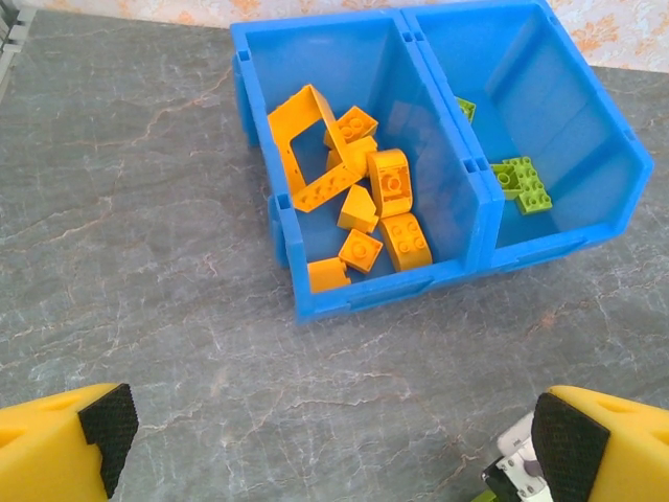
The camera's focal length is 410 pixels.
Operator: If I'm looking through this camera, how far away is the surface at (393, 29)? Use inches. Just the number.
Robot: 14.2
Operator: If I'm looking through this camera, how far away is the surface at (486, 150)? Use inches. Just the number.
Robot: 17.9
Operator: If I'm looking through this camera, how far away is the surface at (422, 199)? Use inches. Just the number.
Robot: 14.9
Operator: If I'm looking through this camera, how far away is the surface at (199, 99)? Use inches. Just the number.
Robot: 17.3
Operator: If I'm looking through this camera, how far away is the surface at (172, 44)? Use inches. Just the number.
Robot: 18.4
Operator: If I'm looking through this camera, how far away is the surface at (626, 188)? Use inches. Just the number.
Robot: 13.6
